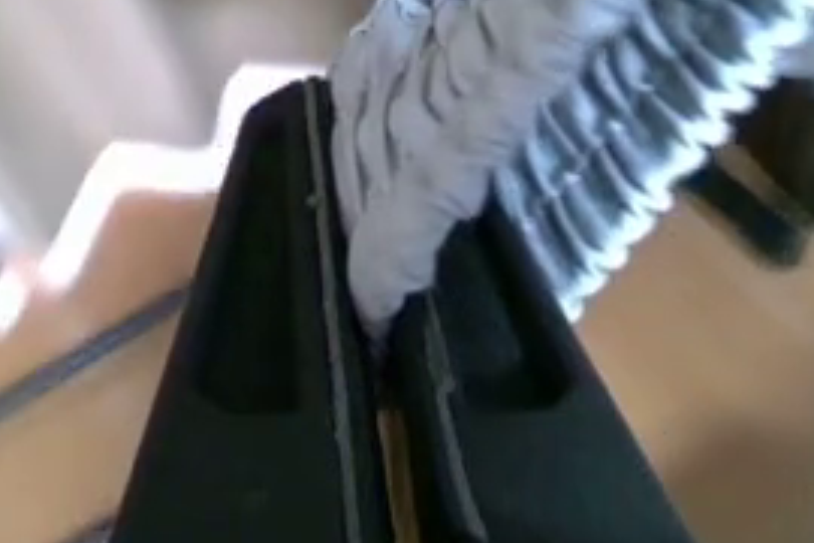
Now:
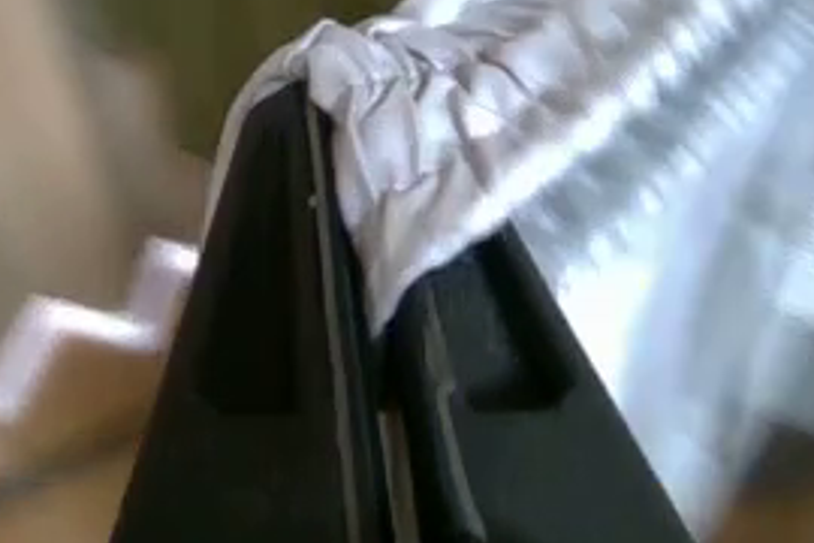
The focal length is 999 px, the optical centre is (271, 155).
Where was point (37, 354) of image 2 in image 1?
[99, 219]
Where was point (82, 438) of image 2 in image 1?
[158, 298]
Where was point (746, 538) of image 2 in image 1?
out of view
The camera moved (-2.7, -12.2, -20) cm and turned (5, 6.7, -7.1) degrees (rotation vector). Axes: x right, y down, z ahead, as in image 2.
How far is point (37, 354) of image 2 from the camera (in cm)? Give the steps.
Match in image 1: (99, 219)
Lens distortion: small
Corrected for the turn = (99, 219) rotated by (-5, -6.7, 7.1) degrees = (-39, 280)
Parallax in x = -39 - 37 = -76 px
Pixels from centre = -39 - 271 = -310 px
Depth = (focal length * move right - pixels from centre * move ahead) / parallax = (999 * (-2.7) - (-310) * (-20)) / (-76) = (-2697.3 - 6200) / (-76) = -8897.3 / (-76) = 117.1 cm
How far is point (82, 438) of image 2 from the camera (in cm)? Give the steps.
Match in image 1: (158, 298)
Lens distortion: small
Corrected for the turn = (158, 298) rotated by (-5, -6.7, 7.1) degrees = (12, 369)
Parallax in x = 12 - 82 = -70 px
Pixels from centre = 12 - 271 = -259 px
Depth = (focal length * move right - pixels from centre * move ahead) / parallax = (999 * (-2.7) - (-259) * (-20)) / (-70) = (-2697.3 - 5180) / (-70) = -7877.3 / (-70) = 112.5 cm
